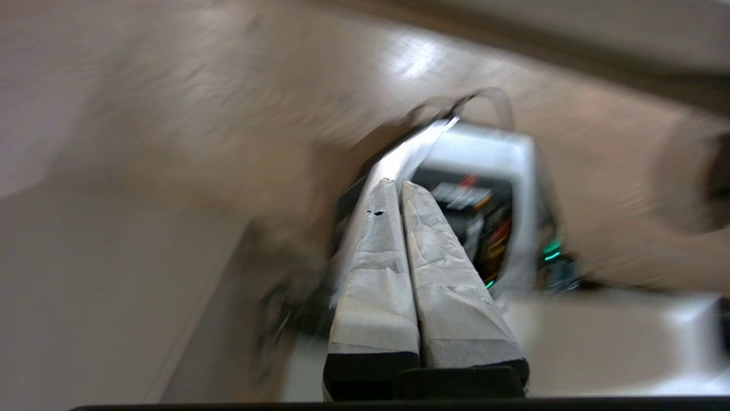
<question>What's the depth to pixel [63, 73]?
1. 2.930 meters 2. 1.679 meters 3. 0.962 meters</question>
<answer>3</answer>
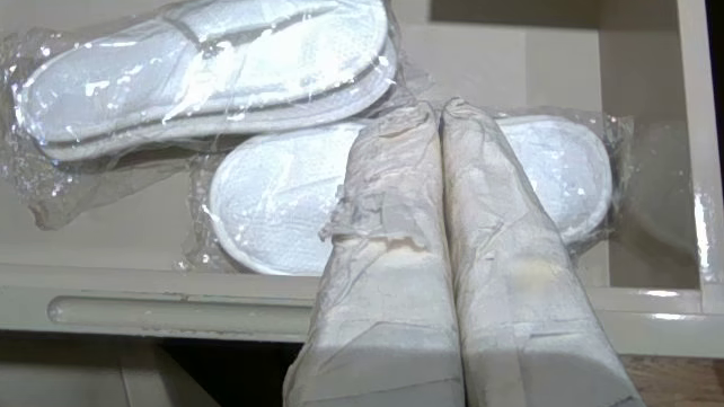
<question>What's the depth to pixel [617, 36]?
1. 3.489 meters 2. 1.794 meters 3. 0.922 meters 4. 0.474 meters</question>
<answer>4</answer>
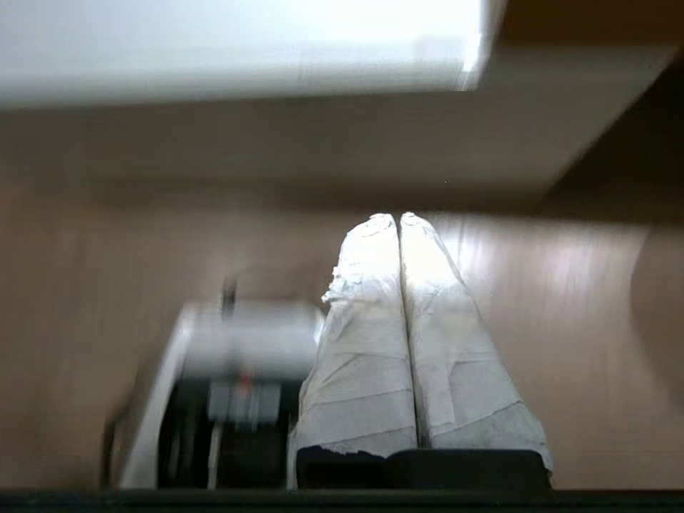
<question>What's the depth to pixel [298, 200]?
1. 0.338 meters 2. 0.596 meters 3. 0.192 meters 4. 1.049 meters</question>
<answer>4</answer>
